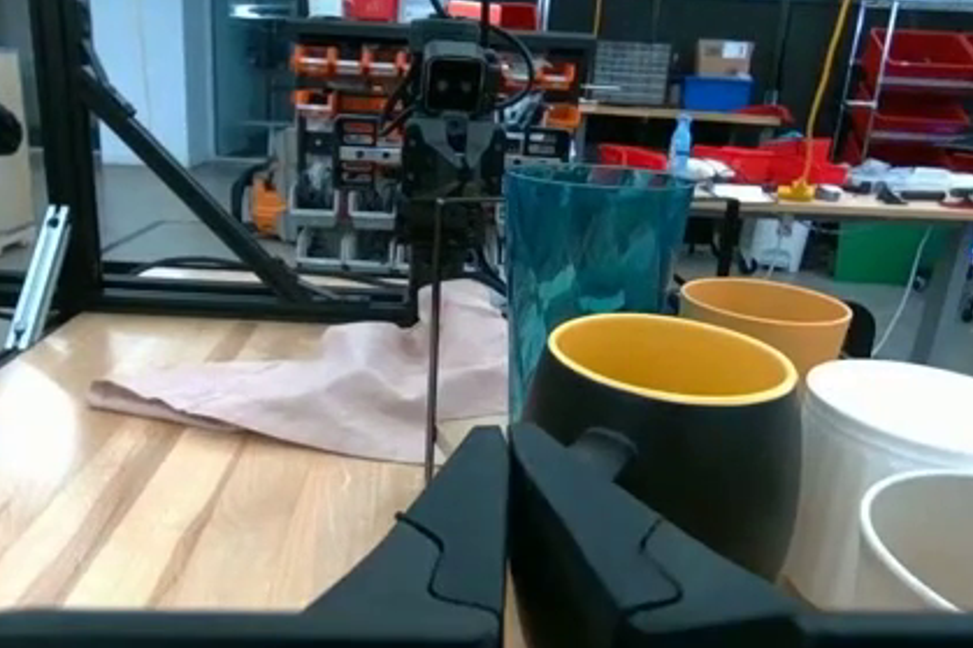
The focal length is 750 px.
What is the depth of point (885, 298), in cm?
374.6
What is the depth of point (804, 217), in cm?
225.4
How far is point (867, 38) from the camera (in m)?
3.708
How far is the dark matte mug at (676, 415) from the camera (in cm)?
24.6
